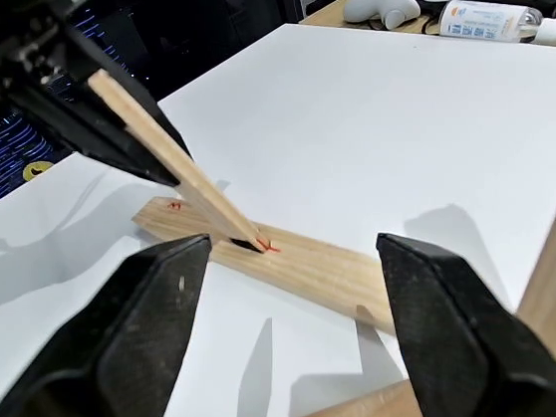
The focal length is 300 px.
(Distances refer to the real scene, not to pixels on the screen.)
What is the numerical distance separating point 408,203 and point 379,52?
26.7 cm

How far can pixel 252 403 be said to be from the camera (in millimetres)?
158

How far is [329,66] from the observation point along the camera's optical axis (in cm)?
40.9

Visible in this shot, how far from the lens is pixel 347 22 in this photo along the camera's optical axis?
1.716 ft

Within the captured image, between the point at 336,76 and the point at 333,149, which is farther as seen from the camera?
the point at 336,76

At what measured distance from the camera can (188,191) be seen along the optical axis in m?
0.167

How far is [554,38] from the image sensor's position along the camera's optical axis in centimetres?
29.9

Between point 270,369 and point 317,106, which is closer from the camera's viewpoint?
point 270,369

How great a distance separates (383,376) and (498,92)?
0.275m

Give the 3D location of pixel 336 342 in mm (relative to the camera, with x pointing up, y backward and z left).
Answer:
(-75, -164, -33)

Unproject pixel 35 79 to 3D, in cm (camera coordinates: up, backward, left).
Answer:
(5.5, -13.5, 10.3)

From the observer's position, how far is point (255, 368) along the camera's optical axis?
169 millimetres

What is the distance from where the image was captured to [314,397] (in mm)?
151

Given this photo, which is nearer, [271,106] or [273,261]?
[273,261]

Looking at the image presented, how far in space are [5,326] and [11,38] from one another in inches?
9.70

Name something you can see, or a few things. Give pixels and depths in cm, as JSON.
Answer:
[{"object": "thin crossbar", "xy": [173, 160], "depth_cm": 15.4}]

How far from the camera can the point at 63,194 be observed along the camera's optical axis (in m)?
0.380

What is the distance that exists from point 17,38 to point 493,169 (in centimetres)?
27.8
